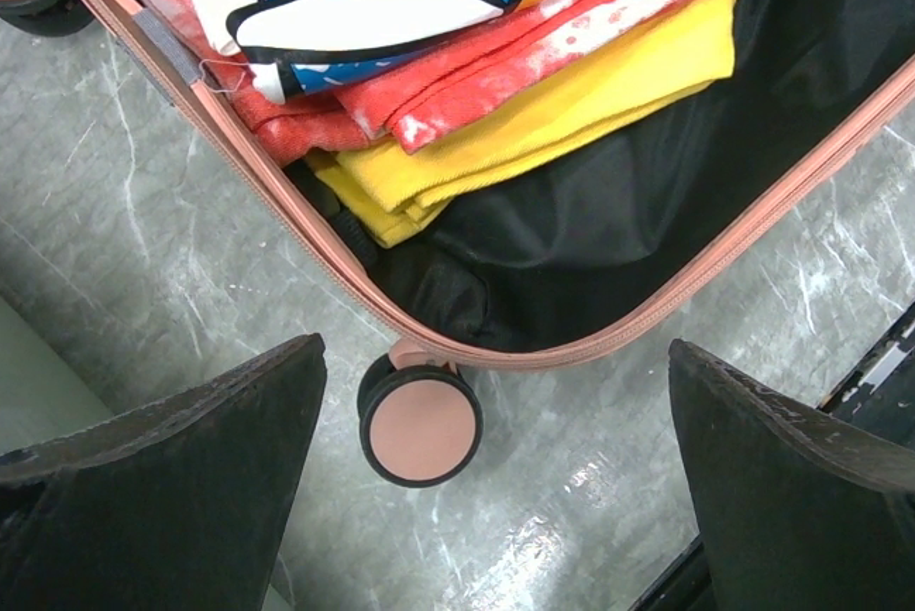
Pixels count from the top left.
1. Checking alignment with the red cloth at (439, 92): does the arm go left or right?
For the red cloth at (439, 92), it's left.
2. the yellow cloth at (671, 54) less than 29 centimetres from the end effector fingertips
Write 1 for yes and 0 for no.
1
3. In this image, is the wheel at (418, 402) less than 22 centimetres from the tips of the fingers? Write 1 for yes and 0 for no.
1
